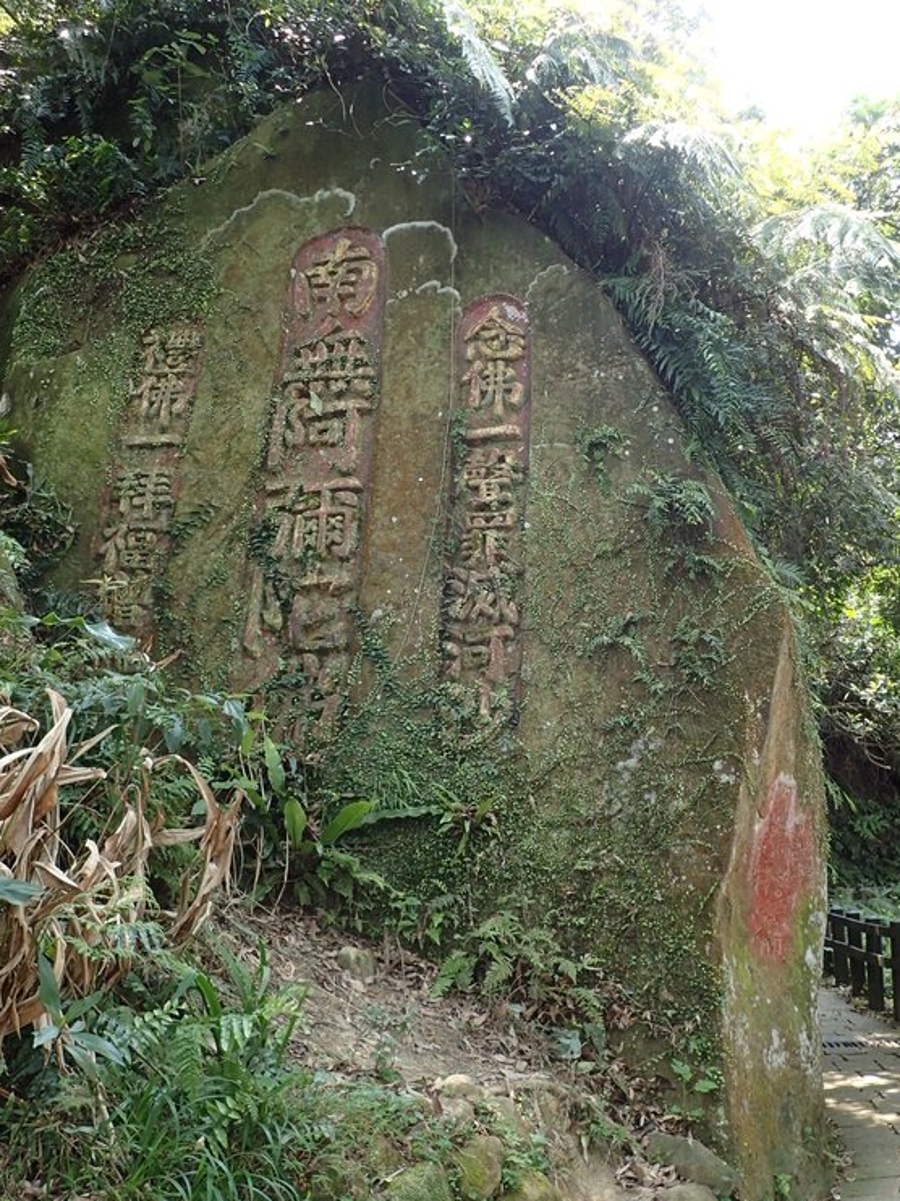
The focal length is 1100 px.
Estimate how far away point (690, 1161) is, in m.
4.574
